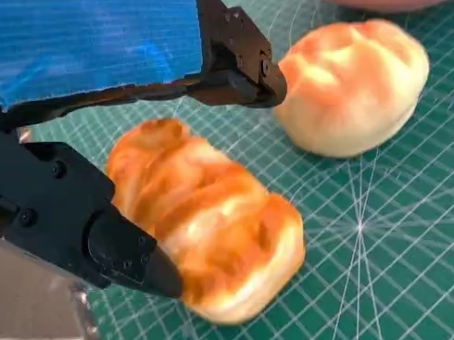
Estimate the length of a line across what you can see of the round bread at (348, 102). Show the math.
Real span ≈ 7.2 cm
Endpoints: (342, 157), (359, 22)
Span in pixels = √((359 − 342)² + (157 − 22)²) = 136 px
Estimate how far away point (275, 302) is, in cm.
15.6
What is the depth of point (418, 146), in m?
0.18
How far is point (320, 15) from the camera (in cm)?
28.3
